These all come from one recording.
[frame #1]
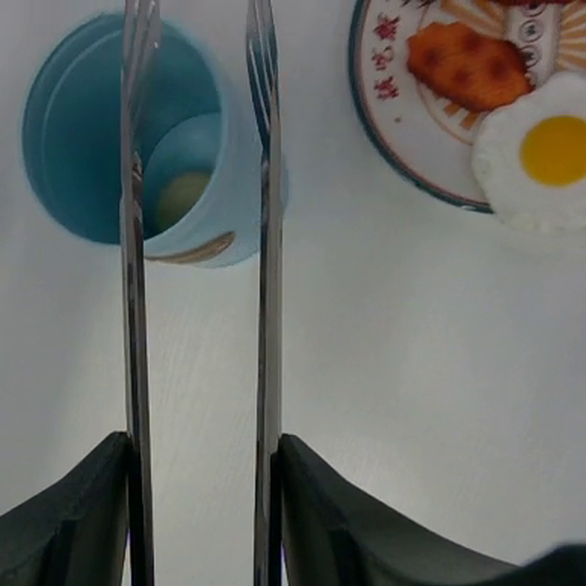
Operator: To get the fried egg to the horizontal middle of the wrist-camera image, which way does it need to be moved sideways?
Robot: left
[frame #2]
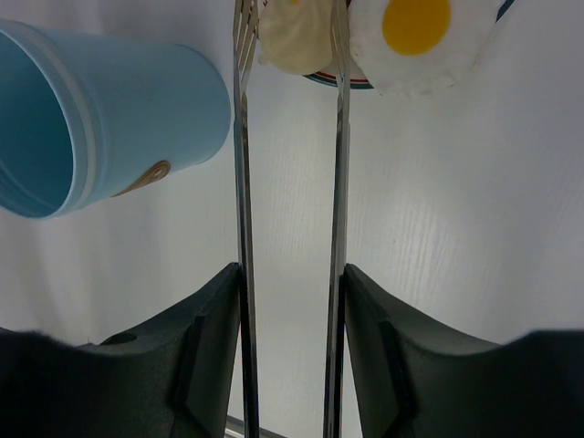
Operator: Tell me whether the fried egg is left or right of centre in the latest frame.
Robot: right
